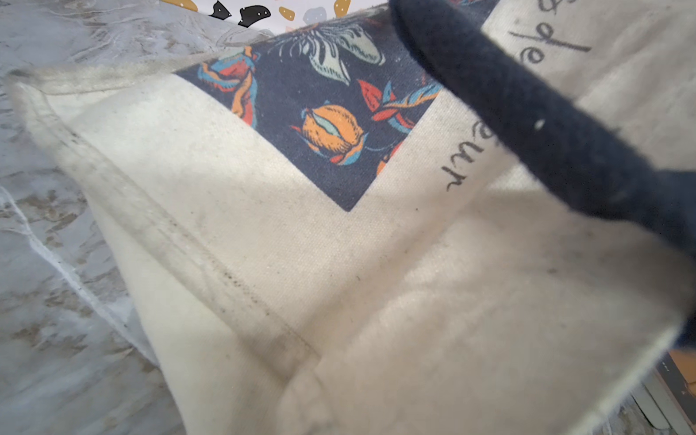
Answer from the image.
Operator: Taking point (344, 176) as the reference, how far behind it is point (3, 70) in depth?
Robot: 12.0 cm
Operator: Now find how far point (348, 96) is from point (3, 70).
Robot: 33.4 cm
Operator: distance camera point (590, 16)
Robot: 11.7 cm
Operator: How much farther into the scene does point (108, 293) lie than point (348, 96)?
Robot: 4.1 cm
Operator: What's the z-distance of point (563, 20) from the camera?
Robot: 12.1 cm
